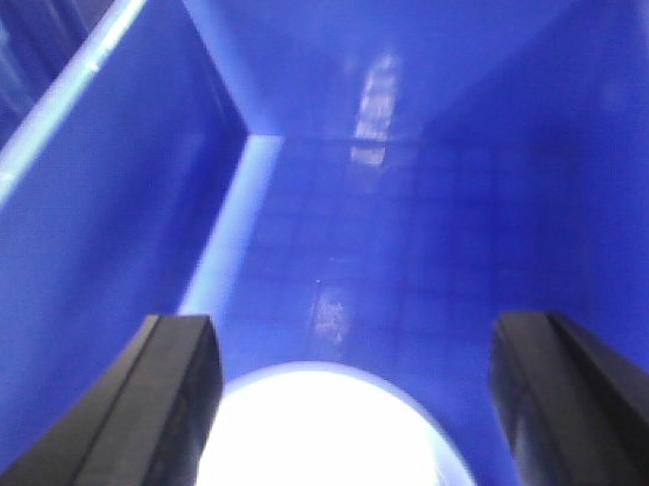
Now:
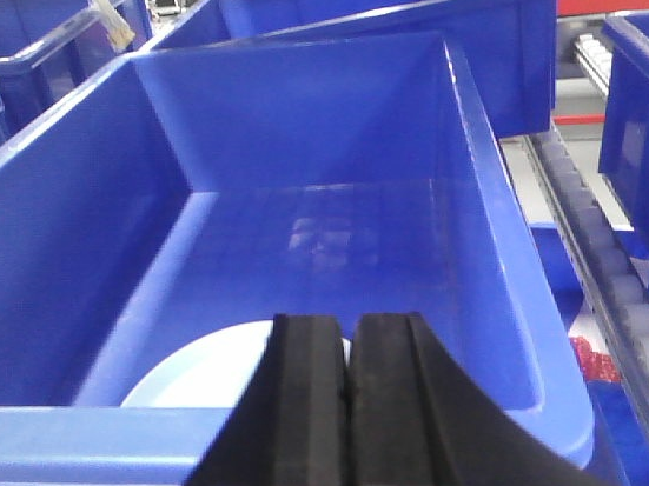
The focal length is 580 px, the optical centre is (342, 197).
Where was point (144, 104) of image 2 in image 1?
[188, 28]
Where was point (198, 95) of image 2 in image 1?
[260, 20]
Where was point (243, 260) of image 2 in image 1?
[316, 258]
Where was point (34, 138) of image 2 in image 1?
[40, 139]
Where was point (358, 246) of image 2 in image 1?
[466, 255]
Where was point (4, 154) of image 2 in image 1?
out of view
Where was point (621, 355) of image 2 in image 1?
out of view
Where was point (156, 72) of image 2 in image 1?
out of view
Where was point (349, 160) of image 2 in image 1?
[454, 116]
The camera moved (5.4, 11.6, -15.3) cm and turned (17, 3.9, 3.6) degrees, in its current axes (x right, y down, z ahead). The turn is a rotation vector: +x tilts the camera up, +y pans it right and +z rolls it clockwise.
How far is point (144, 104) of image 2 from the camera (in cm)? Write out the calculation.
Same point in image 1: (188, 28)
Lens distortion: small
Corrected for the turn = (188, 28) rotated by (-17, -3.9, -3.6) degrees = (147, 214)
Parallax in y = 214 - 104 = 110 px
Pixels from centre = 214 - 197 = 17 px
Depth = (focal length * move down - pixels from centre * move ahead) / parallax = (580 * 11.6 - 17 * (-15.3)) / 110 = (6728 - (-260.1)) / 110 = 6988.1 / 110 = 63.5 cm
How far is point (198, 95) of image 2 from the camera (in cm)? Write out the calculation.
Same point in image 1: (260, 20)
Lens distortion: small
Corrected for the turn = (260, 20) rotated by (-17, -3.9, -3.6) degrees = (218, 203)
Parallax in y = 203 - 95 = 108 px
Pixels from centre = 203 - 197 = 6 px
Depth = (focal length * move down - pixels from centre * move ahead) / parallax = (580 * 11.6 - 6 * (-15.3)) / 108 = (6728 - (-91.8)) / 108 = 6819.8 / 108 = 63.1 cm
